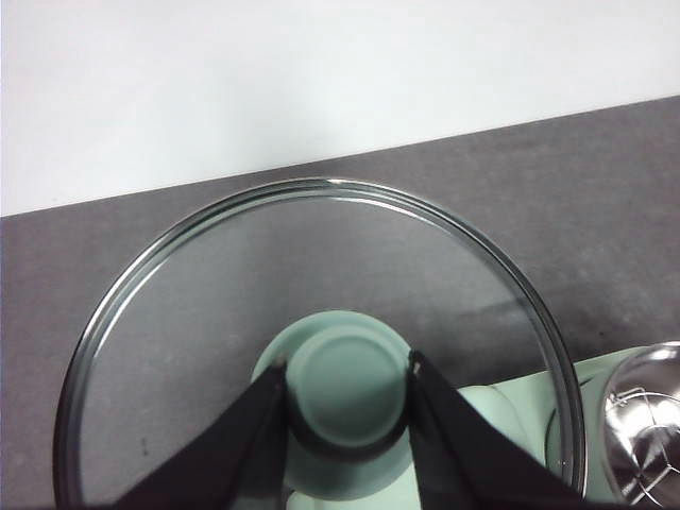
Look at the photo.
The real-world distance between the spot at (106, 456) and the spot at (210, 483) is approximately 0.421 m.
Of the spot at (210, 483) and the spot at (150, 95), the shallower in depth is the spot at (210, 483).
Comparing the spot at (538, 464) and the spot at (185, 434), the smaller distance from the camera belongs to the spot at (538, 464).
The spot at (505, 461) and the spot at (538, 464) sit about 0.005 m from each other.
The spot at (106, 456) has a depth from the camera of 0.421 m.
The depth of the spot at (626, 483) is 0.350 m.
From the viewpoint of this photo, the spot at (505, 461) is 0.075 m away.
